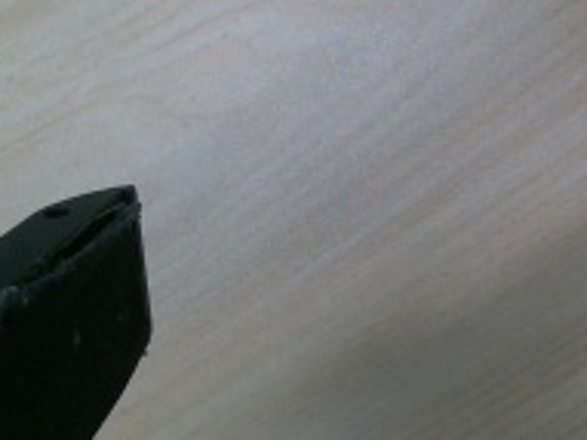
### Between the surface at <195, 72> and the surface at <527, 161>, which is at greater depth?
The surface at <195, 72>

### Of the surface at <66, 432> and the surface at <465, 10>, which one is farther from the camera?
The surface at <465, 10>

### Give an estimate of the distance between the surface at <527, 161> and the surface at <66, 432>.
0.095 m

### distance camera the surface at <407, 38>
0.140 m

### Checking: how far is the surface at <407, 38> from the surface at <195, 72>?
0.048 m

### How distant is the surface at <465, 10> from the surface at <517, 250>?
0.052 m

